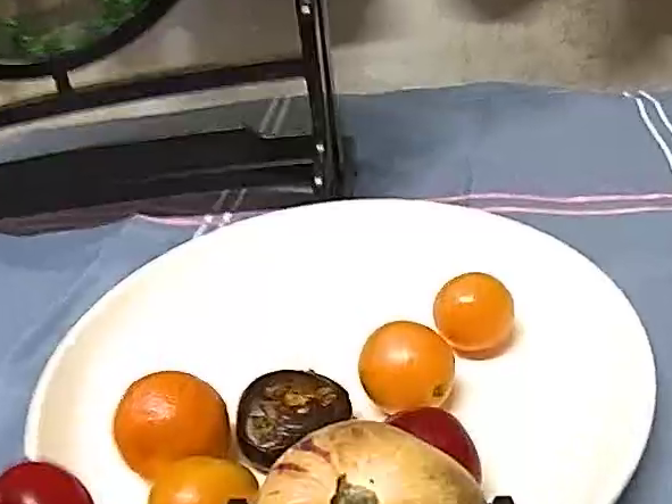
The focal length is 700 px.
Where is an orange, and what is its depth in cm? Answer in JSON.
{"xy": [172, 416], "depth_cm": 24.3}
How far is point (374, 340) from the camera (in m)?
0.28
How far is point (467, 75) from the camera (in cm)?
100.8
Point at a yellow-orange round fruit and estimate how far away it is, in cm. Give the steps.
Position in the image: (406, 361)
Endpoints: (358, 373), (452, 357)
Apparent size = √((452 - 358)² + (373 - 357)²) = 95 px
Actual size ≈ 3.7 cm
Depth = focal length · actual size / apparent size = 700 · 3.7 / 95 = 27.3 cm
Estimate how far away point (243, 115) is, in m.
0.59
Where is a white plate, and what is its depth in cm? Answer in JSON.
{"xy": [292, 289], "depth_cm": 35.8}
